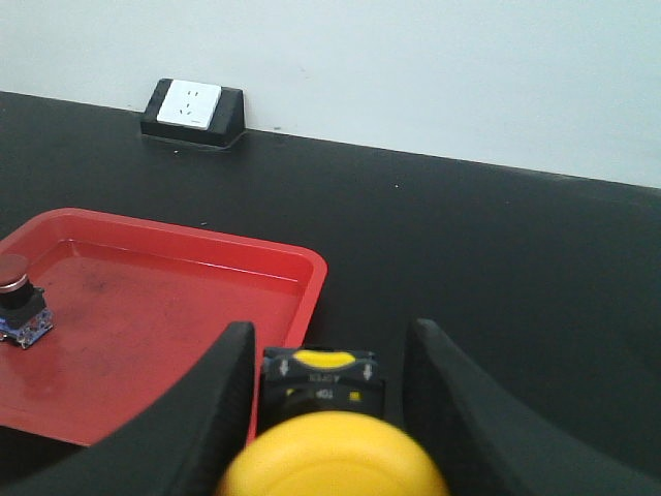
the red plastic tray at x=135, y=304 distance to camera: 50.6 centimetres.
